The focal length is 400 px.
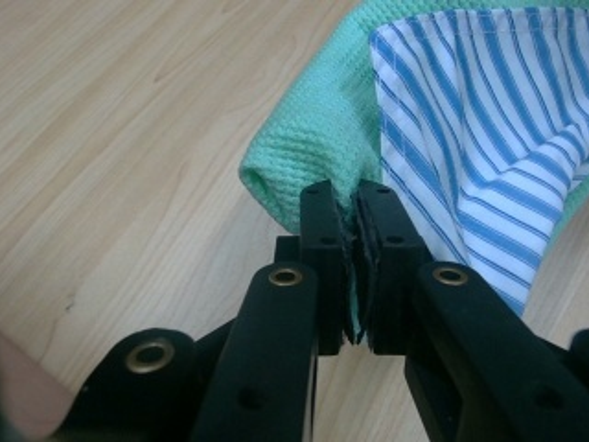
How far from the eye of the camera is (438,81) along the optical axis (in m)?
0.10

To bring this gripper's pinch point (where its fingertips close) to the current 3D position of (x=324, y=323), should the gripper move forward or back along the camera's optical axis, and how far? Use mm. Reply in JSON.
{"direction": "back", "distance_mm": 30}

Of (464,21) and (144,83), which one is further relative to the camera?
(144,83)

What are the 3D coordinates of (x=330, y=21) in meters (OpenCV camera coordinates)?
(0.026, -0.145, 0.287)

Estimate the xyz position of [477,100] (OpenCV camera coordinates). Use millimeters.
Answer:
(55, -36, 116)

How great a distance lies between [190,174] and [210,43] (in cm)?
10.8

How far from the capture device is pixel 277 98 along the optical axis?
0.868ft

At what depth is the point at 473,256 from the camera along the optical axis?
4.28 inches

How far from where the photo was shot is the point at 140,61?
29.2 cm

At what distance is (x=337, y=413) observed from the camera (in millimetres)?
188

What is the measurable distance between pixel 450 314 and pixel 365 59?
76mm

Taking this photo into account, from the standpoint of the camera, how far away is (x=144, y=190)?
0.25 m

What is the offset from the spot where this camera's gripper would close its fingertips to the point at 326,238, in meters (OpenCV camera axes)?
(-0.010, -0.003, -0.032)

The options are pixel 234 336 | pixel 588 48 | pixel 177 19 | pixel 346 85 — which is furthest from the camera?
pixel 177 19

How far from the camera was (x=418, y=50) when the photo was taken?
0.330ft

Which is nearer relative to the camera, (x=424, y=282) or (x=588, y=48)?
(x=424, y=282)

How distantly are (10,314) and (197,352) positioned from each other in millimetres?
219

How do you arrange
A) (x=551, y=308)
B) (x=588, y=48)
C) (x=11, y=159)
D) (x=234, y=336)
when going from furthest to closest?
(x=11, y=159) → (x=551, y=308) → (x=588, y=48) → (x=234, y=336)

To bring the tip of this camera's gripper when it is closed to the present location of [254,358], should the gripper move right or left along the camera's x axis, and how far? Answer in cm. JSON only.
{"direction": "left", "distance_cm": 2.2}

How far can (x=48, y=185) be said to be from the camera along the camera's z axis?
25.9 cm

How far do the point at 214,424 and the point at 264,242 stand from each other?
0.589ft

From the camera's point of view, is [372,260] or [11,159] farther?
[11,159]

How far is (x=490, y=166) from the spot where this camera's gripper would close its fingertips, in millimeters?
50

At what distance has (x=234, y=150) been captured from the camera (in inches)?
9.94

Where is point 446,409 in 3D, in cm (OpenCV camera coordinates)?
(2.5, 3.1, 6.5)

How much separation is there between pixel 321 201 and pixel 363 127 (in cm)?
2.3

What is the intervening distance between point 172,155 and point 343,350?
15.8 centimetres
